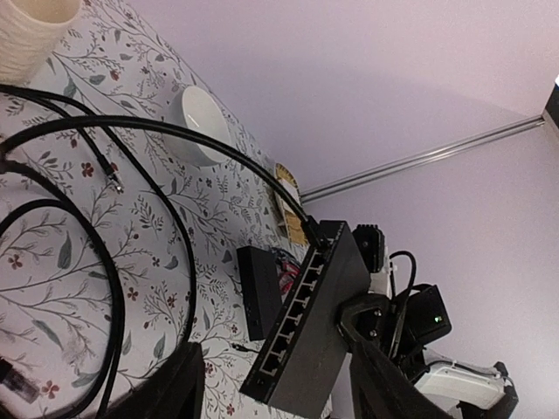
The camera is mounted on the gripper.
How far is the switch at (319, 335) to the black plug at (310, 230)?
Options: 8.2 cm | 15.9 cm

8.2 cm

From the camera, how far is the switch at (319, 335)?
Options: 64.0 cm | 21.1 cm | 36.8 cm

21.1 cm

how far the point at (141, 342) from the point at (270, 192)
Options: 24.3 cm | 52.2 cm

52.2 cm

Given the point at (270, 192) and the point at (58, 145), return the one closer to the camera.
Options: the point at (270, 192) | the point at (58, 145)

the point at (58, 145)

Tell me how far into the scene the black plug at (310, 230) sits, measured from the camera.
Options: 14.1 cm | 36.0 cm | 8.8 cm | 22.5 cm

22.5 cm

